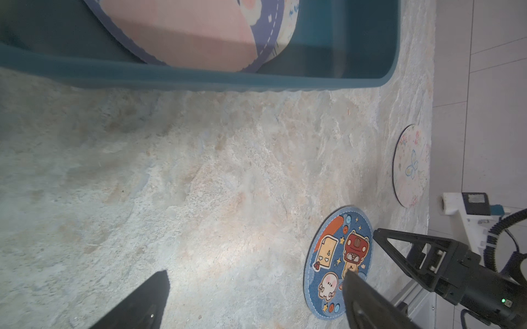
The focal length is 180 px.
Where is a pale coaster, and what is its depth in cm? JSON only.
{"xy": [411, 165], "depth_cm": 40.9}
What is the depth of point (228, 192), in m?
0.195
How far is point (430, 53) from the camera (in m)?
0.418
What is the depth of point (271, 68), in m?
0.205
